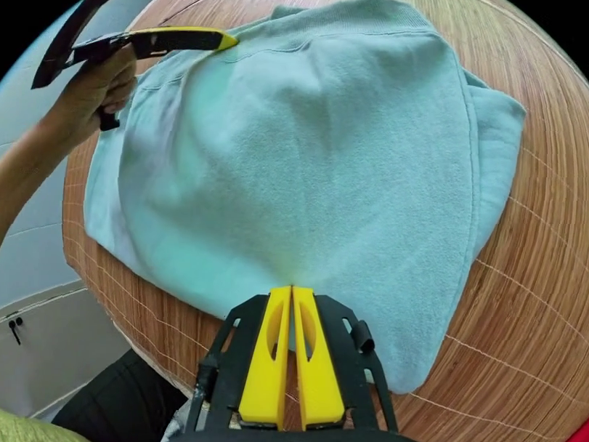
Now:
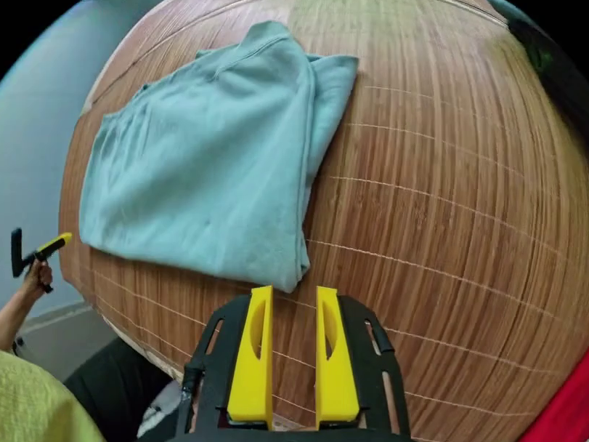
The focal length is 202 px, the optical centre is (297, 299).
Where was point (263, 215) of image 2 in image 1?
[409, 309]
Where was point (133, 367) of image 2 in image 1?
[153, 389]
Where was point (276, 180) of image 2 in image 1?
[438, 266]
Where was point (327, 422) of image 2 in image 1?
on the gripper
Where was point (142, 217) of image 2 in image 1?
[179, 235]
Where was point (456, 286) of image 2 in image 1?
[530, 383]
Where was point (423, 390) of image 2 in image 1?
out of view
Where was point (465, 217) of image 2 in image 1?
[559, 326]
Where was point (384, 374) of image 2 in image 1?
on the gripper
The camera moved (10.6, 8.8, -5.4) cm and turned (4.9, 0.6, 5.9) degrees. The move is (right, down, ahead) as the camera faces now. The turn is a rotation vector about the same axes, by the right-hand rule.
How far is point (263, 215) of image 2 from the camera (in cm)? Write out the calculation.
Same point in image 1: (409, 309)
Lens distortion: too large to triangulate
Depth by eye: about 17.7 cm
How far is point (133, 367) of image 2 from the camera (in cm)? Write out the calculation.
Same point in image 1: (153, 389)
Lens distortion: too large to triangulate
Depth by eye: about 37.5 cm
